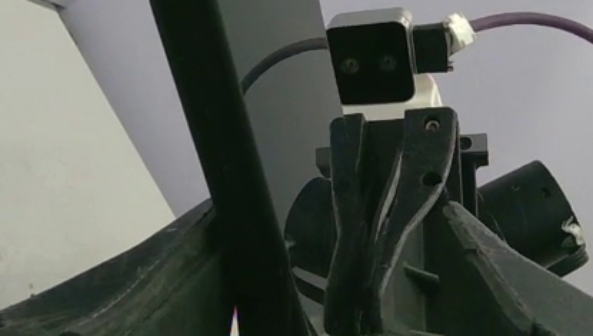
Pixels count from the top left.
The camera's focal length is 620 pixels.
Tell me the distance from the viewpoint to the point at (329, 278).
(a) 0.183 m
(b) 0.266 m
(a) 0.183 m
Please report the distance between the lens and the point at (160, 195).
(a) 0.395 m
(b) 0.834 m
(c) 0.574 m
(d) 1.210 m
(b) 0.834 m
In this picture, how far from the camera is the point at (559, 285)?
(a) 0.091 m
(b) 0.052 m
(a) 0.091 m
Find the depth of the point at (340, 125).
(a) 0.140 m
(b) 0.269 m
(b) 0.269 m
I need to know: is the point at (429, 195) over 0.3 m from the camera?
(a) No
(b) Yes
(a) No
